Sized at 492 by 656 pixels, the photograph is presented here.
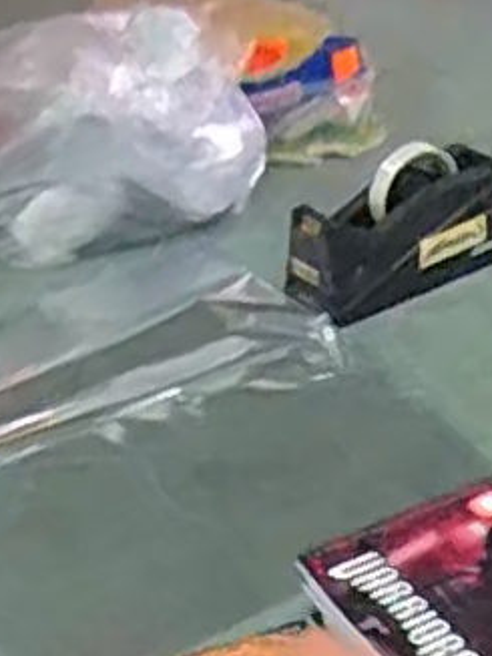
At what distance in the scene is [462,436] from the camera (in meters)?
0.918

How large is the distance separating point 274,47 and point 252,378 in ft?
1.862

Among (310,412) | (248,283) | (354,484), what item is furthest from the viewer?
(248,283)

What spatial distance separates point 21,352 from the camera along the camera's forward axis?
113.4 centimetres

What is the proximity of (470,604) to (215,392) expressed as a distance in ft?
1.244

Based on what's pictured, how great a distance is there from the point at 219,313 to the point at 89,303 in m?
0.153

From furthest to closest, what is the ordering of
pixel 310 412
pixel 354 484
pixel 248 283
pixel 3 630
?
pixel 248 283 > pixel 310 412 > pixel 354 484 > pixel 3 630

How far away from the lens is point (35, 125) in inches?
44.66

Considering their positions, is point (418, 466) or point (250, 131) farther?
point (250, 131)

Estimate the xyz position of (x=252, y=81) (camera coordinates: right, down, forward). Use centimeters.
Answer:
(0.7, -27.5, 139.9)

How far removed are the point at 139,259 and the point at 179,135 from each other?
0.458ft

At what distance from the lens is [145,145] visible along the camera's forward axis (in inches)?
46.07

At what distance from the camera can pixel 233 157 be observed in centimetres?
121.7

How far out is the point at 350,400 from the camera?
986 mm

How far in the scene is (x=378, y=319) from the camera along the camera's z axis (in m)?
1.076

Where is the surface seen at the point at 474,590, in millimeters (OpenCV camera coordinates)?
(132, 152, 689)

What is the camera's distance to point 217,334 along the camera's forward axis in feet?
3.500

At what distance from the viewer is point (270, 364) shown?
1036 mm

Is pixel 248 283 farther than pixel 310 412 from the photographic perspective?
Yes

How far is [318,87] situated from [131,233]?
0.345 meters

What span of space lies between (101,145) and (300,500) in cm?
45.6

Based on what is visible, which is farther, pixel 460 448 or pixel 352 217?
pixel 352 217

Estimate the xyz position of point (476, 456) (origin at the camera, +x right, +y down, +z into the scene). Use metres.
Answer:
(0.169, 0.094, 0.881)
